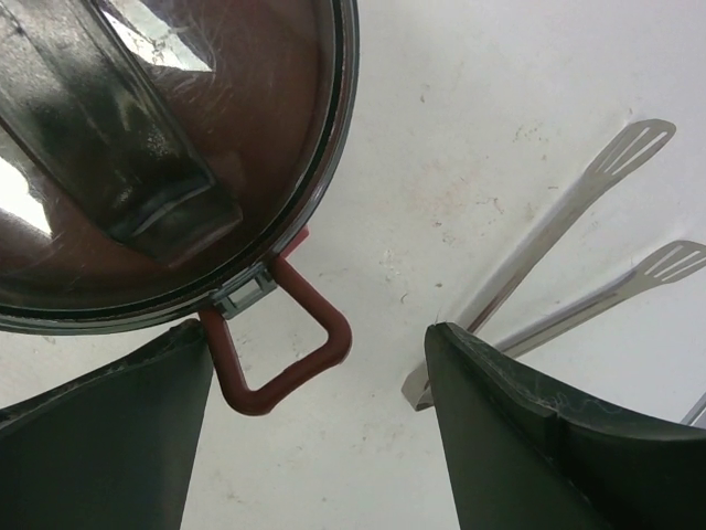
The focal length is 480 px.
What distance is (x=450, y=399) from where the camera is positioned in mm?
122

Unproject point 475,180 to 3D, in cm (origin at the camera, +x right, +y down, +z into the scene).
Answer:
(8.7, -6.0, 34.7)

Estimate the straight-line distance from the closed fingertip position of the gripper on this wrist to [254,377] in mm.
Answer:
203

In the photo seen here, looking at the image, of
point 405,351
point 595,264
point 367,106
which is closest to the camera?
point 367,106

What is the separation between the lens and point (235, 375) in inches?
4.87

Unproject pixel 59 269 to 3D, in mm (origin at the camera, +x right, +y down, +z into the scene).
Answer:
(-75, 1, 117)

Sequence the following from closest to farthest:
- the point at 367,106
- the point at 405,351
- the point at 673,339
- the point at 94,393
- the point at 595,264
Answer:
the point at 94,393 < the point at 367,106 < the point at 405,351 < the point at 595,264 < the point at 673,339

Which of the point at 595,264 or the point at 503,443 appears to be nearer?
the point at 503,443

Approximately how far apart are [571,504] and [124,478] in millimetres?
71

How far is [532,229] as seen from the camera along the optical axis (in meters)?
0.372

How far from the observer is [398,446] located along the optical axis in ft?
1.270

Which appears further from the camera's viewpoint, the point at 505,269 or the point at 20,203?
the point at 505,269

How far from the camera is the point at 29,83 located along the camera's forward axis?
0.079 meters

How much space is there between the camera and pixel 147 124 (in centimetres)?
8.6

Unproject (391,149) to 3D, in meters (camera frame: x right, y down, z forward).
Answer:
(0.025, -0.077, 0.322)

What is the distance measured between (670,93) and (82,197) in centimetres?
43.2

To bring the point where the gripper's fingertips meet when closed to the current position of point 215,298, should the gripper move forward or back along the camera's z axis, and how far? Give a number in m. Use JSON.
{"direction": "back", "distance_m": 0.020}

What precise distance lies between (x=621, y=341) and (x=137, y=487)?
44.1 centimetres

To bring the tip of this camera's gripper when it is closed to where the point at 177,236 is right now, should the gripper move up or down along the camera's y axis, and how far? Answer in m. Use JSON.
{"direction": "up", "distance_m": 0.024}

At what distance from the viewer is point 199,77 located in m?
0.113

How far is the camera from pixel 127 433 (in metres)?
0.082

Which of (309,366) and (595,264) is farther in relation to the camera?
(595,264)

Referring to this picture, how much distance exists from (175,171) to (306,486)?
0.337 meters

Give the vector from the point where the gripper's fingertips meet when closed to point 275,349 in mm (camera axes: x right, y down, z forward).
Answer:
(-43, 41, 184)

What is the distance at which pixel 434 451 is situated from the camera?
0.398 m

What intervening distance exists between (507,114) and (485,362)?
281 millimetres
